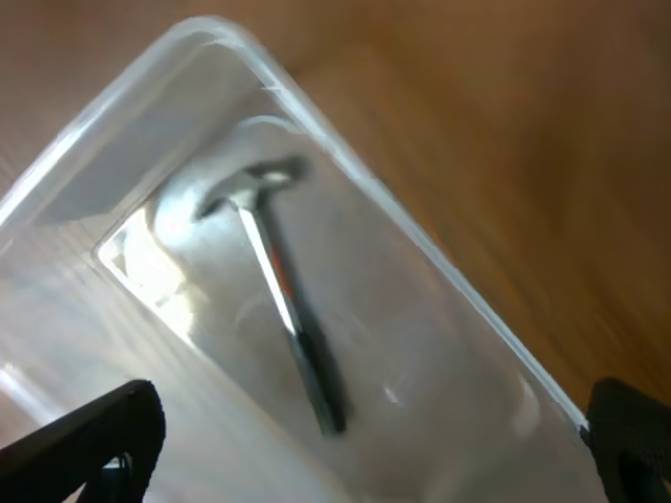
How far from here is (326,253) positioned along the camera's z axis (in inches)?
11.74

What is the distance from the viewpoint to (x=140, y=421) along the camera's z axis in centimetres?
9.0

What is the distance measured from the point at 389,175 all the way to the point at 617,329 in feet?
0.61

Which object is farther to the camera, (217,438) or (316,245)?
(217,438)

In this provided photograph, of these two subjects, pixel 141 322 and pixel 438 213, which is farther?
pixel 141 322

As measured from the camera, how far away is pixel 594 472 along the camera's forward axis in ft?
1.04

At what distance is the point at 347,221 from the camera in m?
0.29

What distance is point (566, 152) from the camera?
0.27 metres

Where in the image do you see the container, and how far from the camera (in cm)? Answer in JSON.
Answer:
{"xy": [7, 252], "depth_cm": 31.7}

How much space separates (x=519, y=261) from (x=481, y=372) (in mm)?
81

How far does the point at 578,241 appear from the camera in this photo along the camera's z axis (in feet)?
0.93

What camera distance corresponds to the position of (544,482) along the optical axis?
12.71 inches

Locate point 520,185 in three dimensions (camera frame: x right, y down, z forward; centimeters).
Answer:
(11.7, -4.2, 27.7)

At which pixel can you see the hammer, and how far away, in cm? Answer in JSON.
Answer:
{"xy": [278, 302], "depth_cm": 30.8}

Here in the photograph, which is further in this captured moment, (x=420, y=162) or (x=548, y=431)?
(x=548, y=431)

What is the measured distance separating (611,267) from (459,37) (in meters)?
0.18

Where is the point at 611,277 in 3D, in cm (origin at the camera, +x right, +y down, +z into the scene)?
(18.2, 1.7, 28.5)

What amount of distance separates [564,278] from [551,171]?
0.235 feet

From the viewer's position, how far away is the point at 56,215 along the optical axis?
0.31m
